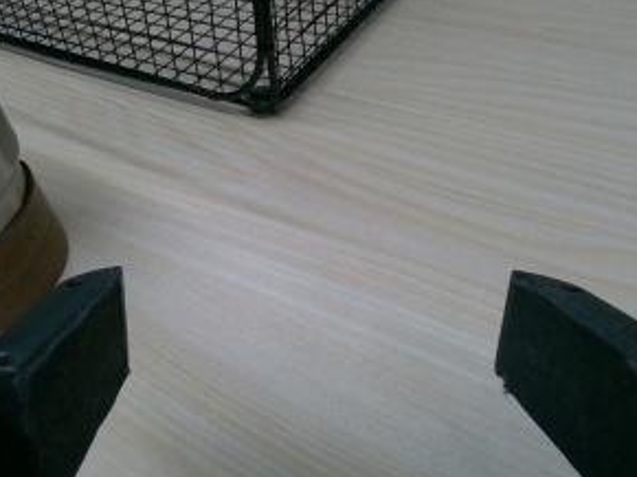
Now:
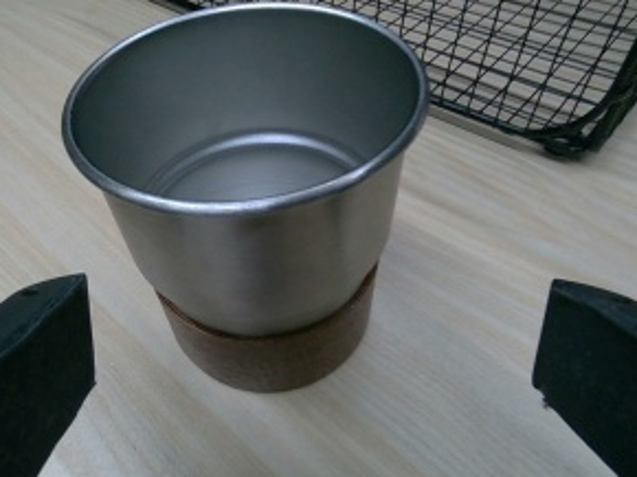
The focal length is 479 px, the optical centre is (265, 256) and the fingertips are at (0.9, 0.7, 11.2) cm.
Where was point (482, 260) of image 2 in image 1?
[174, 207]
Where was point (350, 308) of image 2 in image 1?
[8, 233]
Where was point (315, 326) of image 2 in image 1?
out of view
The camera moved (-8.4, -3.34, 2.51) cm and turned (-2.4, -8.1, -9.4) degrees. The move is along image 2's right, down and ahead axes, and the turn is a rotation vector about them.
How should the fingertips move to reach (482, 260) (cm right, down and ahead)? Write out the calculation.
Match in image 1: (174, 207)
Lens distortion: small
Without the rotation = (174, 207) rotated by (2.4, 8.1, 9.4) degrees = (253, 179)
Shift in x = 253 − 482 = -229 px
Pixels from centre = 253 − 265 = -12 px
Depth = (focal length × move right − pixels from centre × move ahead) ÷ shift = (479 × (-8.4) − (-12) × 2.51) ÷ (-229) = (-4023.6 − (-30.12)) ÷ (-229) = -3993.48 ÷ (-229) = 17.4 cm
Right of the camera = (x − centre x) × depth ÷ focal length = (482 − 265) × 17.4 ÷ 479 = 7.9 cm
Down from the camera = (y − centre y) × depth ÷ focal length = (260 − 256) × 17.4 ÷ 479 = 0.1 cm
Offset = (right, down, depth) − fingertips = (7.9, 0.1, 17.4) − (0.9, 0.7, 11.2) = (7.0, -0.6, 6.2) cm
If I closed now, would that point be between the fingertips? no
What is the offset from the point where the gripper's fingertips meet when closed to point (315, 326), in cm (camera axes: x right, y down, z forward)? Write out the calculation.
Match in image 1: out of view, so can't triangulate
Estimated depth ≈ 12.7 cm
Right of the camera = (x − centre x) × depth ÷ focal length = (315 − 265) × 12.7 ÷ 479 = 1.3 cm
Down from the camera = (y − centre y) × depth ÷ focal length = (326 − 256) × 12.7 ÷ 479 = 1.9 cm
Offset = (right, down, depth) − fingertips = (1.3, 1.9, 12.7) − (0.9, 0.7, 11.2) = (0.4, 1.2, 1.5) cm
If I closed now, would that point be between the fingertips? maybe
